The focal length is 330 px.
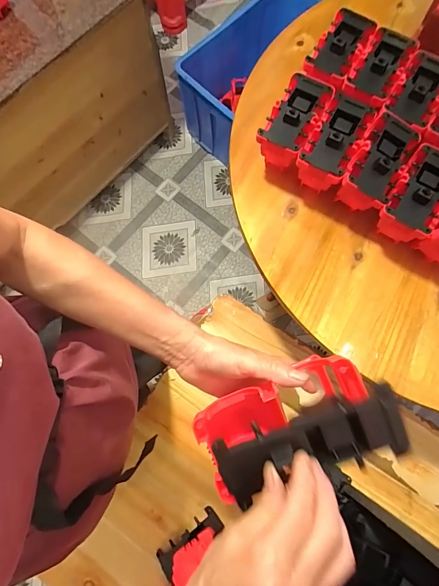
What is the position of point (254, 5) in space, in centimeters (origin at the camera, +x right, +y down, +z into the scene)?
(13.8, -111.6, 126.9)

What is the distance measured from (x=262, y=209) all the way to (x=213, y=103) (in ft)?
2.65

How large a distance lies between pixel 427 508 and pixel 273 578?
62.5 centimetres

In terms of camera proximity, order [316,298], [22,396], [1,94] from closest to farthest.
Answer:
[22,396] → [316,298] → [1,94]

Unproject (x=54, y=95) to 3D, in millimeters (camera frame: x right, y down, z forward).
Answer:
(-465, -556, 920)

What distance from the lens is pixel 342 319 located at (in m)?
0.56

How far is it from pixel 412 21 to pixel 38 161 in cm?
107.4

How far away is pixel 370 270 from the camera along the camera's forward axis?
1.890 feet

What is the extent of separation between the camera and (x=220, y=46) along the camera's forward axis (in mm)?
1281

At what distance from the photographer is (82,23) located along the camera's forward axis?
832 millimetres

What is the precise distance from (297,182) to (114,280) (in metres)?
0.43

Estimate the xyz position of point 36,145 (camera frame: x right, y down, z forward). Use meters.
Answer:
(-0.549, -0.440, 0.978)

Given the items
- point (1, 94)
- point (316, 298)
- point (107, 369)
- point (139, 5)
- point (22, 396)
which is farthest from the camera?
point (139, 5)

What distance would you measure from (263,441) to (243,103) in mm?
623

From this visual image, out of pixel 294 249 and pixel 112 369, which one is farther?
pixel 294 249

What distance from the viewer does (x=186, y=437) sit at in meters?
0.66

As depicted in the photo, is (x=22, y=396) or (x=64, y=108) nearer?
(x=22, y=396)

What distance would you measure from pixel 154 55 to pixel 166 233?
63.1 cm

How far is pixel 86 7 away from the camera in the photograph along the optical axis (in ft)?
2.86

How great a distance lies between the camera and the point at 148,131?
4.284 ft

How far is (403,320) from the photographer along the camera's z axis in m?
0.56

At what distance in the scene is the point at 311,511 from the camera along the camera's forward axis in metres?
0.22
